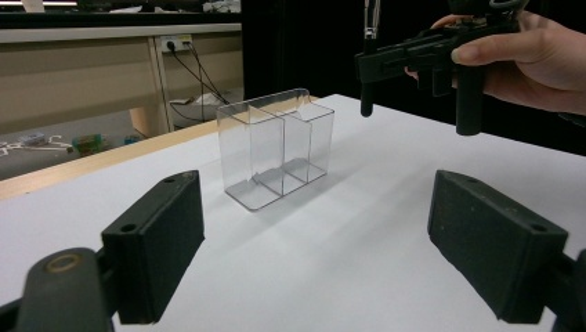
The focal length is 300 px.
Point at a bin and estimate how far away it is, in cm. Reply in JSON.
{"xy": [277, 148], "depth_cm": 30.8}
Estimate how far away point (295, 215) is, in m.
0.324
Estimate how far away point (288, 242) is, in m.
0.288
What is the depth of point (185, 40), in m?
1.637
